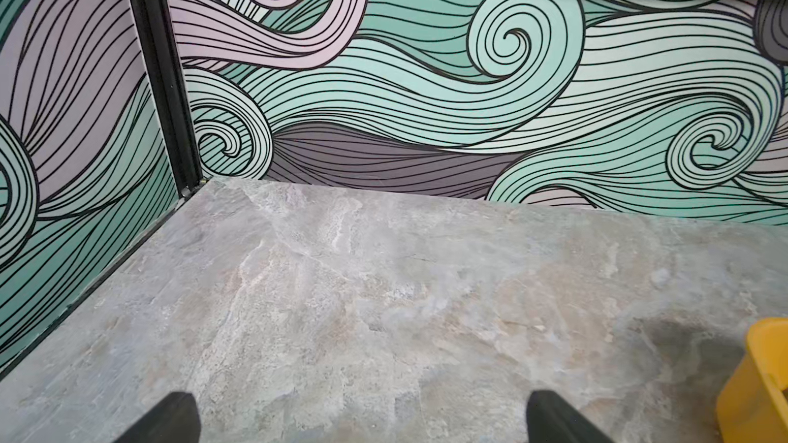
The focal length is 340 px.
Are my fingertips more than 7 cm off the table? Yes.
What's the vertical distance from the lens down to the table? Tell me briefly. The camera is at 22.3 cm.
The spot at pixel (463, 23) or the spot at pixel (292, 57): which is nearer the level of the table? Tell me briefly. It's the spot at pixel (292, 57).
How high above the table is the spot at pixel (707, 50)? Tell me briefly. It's 18.3 cm up.
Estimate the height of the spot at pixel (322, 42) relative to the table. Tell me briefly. Its height is 17.2 cm.
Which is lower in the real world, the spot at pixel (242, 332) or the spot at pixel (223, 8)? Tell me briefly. The spot at pixel (242, 332) is lower.
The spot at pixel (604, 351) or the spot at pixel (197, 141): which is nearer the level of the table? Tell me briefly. It's the spot at pixel (604, 351).
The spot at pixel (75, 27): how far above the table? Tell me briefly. It's 18.8 cm up.
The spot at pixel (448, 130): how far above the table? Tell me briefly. Its height is 7.7 cm.
